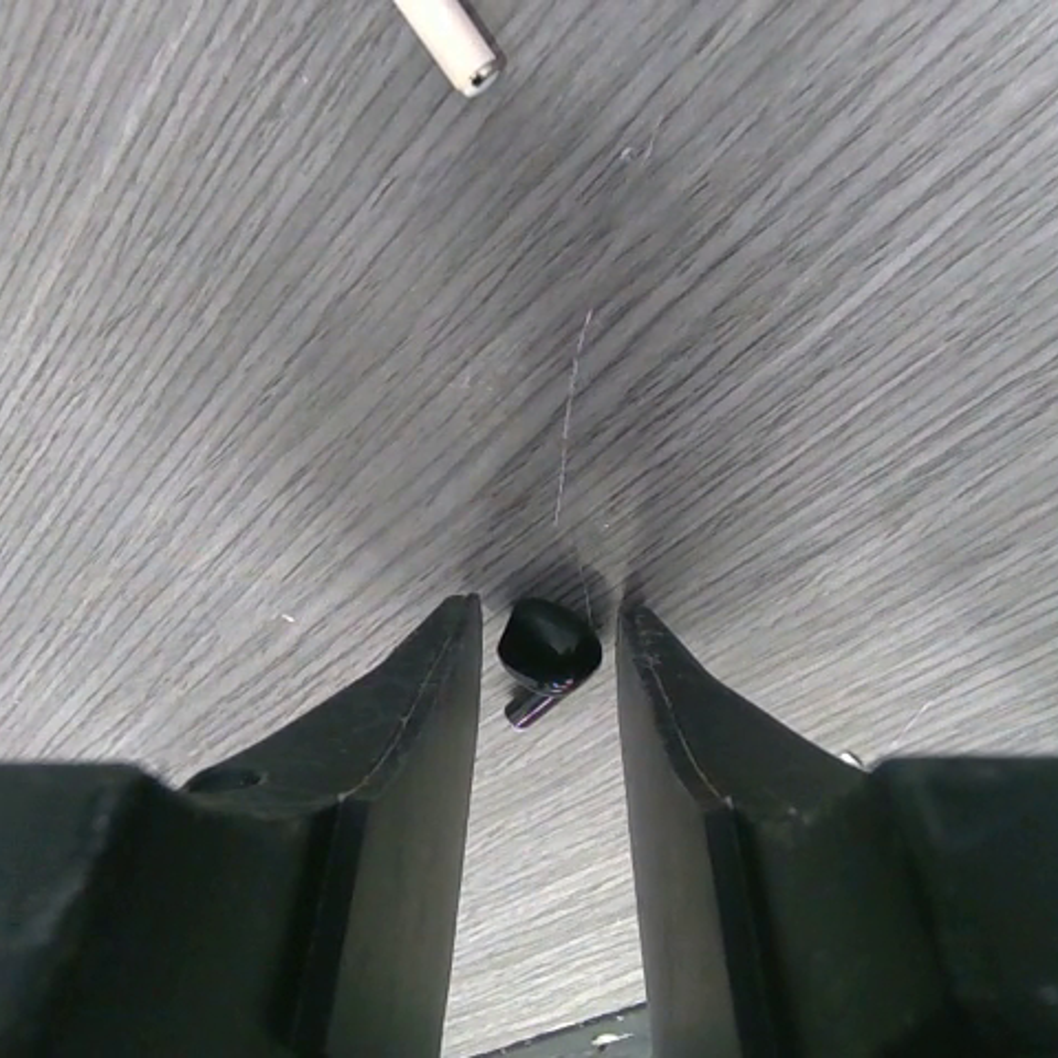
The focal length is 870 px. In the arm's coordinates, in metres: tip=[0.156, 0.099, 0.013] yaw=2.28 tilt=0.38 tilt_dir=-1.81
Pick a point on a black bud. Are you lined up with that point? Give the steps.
Black bud: at (541, 635)
Going straight down, the gripper lands at: (544, 632)
Offset right in the picture ≈ 0.000 m
Offset up in the picture ≈ 0.000 m
Picture right, in the arm's axes = (cos(yaw), sin(yaw)) = (cos(2.28), sin(2.28)) = (-0.651, 0.759)
Picture up, in the arm's axes = (-sin(yaw), cos(yaw)) = (-0.759, -0.651)
Move = offset right · picture right + offset up · picture up = 0.000 · (-0.651, 0.759) + 0.000 · (-0.759, -0.651) = (0.000, 0.000) m
Target = tip + move = (0.156, 0.099) + (0.000, 0.000) = (0.156, 0.099) m
Length of the move = √(0.000² + 0.000²) = 0.000 m
Lined up (within 0.02 m)? 0.000 < 0.02, so yes
